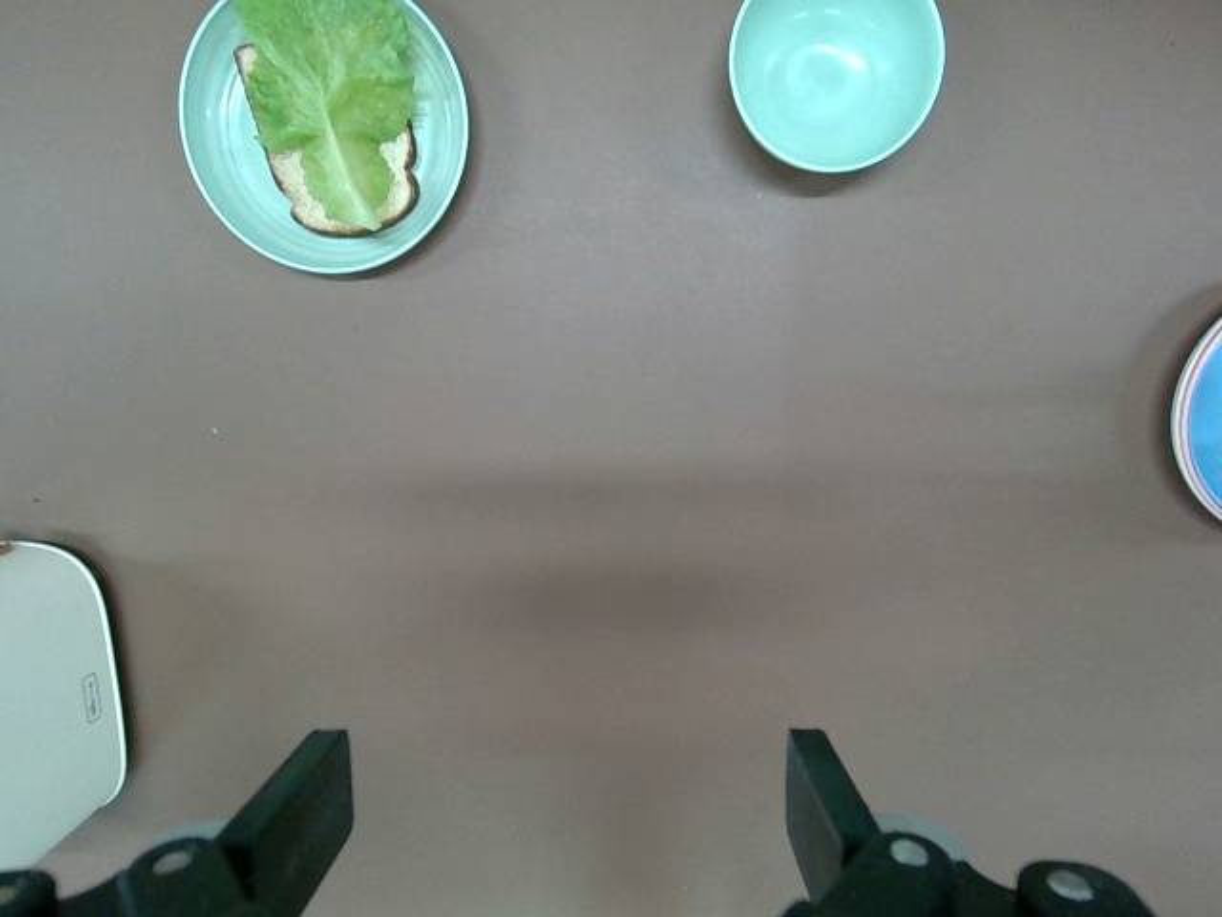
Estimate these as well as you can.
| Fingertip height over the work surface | 0.409 m |
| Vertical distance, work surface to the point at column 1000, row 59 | 0.000 m |
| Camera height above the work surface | 0.560 m |
